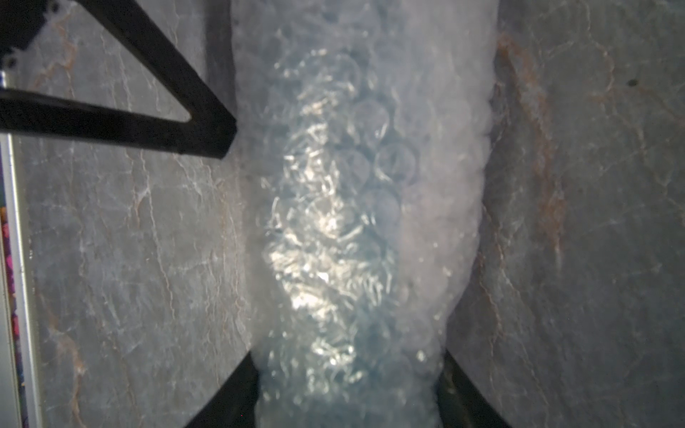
Question: the surface at (269, 348) further from lens than the surface at (179, 353)
(Y/N)
Answer: N

Question: What's the distance between the surface at (269, 348) and the surface at (579, 233)? No need to be exact.
Answer: 132 mm

Question: Which would the camera see as farther away: the surface at (579, 233) or the surface at (215, 58)?
Answer: the surface at (215, 58)

Question: What's the camera's distance to the surface at (169, 23)? No need to be exact.
Answer: 127 mm

Question: Is the surface at (609, 211) more remote from the camera than the surface at (67, 316)? (Y/N)
Answer: N

